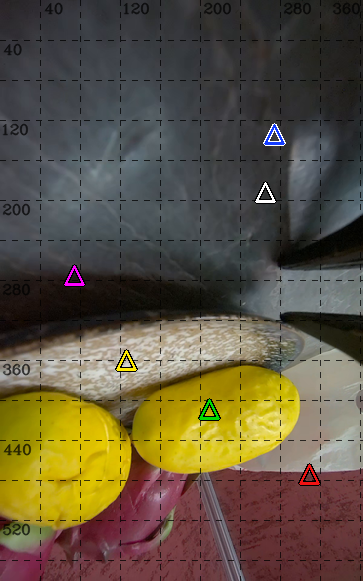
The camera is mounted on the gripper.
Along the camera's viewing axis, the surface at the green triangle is 11cm out.
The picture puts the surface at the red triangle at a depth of 62cm.
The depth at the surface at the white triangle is 6cm.
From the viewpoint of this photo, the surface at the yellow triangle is 8cm away.
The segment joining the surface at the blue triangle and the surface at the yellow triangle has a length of 9cm.
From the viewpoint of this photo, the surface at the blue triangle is 5cm away.
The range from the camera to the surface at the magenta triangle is 6cm.
